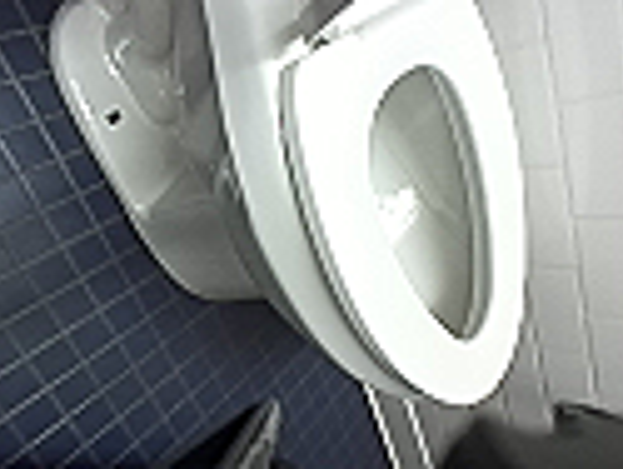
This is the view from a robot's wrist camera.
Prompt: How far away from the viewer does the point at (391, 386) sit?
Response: Close to 418 mm.

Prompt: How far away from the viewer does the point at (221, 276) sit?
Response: Close to 621 mm.

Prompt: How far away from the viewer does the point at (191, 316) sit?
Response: Close to 730 mm.

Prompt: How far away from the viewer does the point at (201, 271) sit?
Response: Close to 631 mm.

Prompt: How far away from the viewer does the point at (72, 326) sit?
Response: Close to 611 mm.

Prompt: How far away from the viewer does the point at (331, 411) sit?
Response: Close to 960 mm.

